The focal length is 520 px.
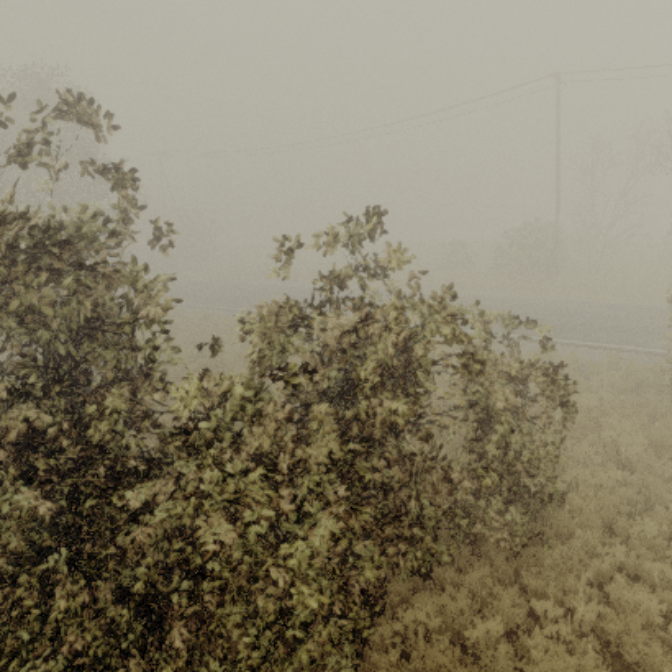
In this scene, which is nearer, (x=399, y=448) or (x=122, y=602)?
(x=122, y=602)

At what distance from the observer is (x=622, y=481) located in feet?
34.3

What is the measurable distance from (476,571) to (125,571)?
16.3 feet

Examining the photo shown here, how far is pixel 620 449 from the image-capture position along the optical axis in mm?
12062

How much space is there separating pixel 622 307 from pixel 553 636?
1941 centimetres

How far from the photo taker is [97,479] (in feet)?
19.7

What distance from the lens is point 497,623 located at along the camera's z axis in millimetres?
7476

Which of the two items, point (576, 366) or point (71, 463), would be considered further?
point (576, 366)

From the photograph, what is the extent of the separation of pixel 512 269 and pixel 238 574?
29480mm

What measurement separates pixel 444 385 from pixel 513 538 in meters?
8.06

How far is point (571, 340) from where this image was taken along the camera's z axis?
19666 millimetres

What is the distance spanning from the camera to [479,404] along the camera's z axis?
8454 millimetres

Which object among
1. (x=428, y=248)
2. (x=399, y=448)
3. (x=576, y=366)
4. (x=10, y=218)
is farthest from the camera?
(x=428, y=248)

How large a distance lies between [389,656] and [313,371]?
4687 mm

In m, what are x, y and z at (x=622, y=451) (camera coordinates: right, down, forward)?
(6.26, 2.47, 11.61)

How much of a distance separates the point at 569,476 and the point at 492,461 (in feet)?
10.0

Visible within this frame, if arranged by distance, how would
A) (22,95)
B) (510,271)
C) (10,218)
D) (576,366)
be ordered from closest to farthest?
(10,218) → (576,366) → (22,95) → (510,271)

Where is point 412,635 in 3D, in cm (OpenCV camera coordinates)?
(107, 410, 766)

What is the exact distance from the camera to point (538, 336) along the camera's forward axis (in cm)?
2043

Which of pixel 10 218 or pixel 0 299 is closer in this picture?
pixel 10 218

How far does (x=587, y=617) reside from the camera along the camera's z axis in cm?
753
